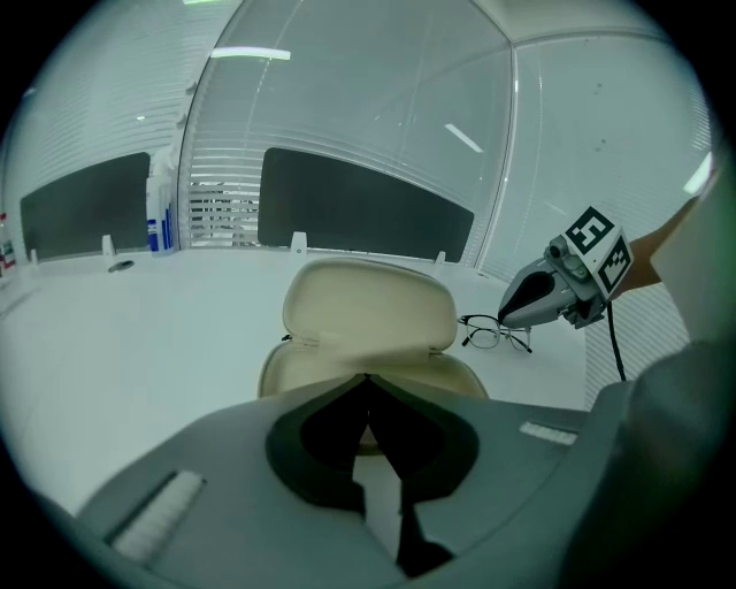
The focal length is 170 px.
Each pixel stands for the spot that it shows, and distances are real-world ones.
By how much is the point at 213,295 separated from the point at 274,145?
15.62 inches

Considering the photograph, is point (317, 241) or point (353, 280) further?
point (317, 241)

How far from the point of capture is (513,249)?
2.385 ft

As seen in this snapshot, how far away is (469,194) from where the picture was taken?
654mm

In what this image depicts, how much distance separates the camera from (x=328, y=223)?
449 millimetres

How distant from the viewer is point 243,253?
14.68 inches

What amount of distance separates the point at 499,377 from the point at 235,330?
0.32 meters

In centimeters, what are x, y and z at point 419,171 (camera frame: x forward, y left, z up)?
(52.0, -17.5, 41.5)

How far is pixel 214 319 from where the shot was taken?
0.16 meters

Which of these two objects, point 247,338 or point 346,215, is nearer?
point 247,338

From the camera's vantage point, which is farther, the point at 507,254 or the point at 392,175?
the point at 507,254

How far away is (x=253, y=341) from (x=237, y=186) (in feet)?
1.37

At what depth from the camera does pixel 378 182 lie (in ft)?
1.47

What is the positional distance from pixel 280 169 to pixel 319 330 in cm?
40.7

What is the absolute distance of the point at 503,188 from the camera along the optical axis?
2.302ft

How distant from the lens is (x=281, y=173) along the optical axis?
33.8 centimetres

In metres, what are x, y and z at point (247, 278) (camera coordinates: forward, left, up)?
(0.267, 0.211, 0.022)
